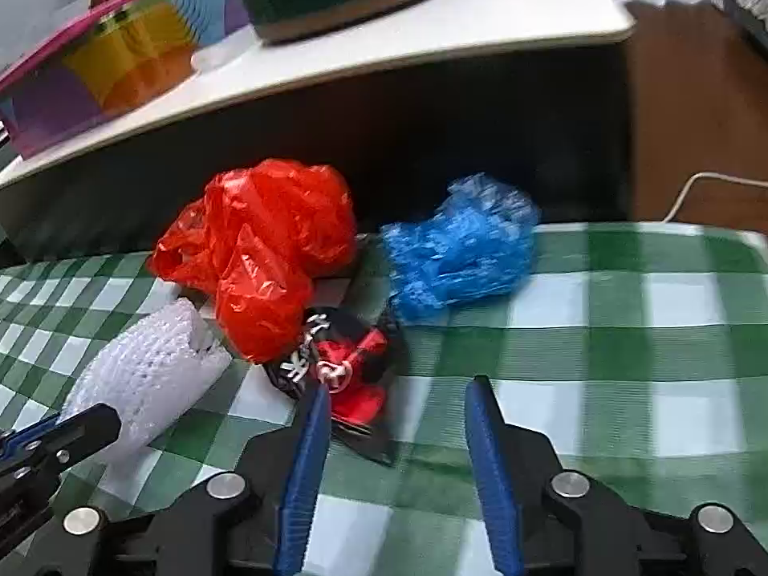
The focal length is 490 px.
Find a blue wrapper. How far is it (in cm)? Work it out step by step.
Position in the image: (473, 249)
Endpoints: (390, 269), (539, 216)
Span in the image = sqrt((539 - 390)^2 + (269 - 216)^2) = 158 px
True span ≈ 7.1 cm
Distance = focal length * true span / span in the image = 490 * 7.1 / 158 = 22.0 cm
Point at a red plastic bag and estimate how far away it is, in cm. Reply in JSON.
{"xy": [268, 228], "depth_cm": 19.6}
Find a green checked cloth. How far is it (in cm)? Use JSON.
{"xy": [656, 350], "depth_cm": 17.1}
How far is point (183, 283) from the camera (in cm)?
27.0
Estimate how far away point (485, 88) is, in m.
0.20
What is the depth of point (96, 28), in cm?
26.7
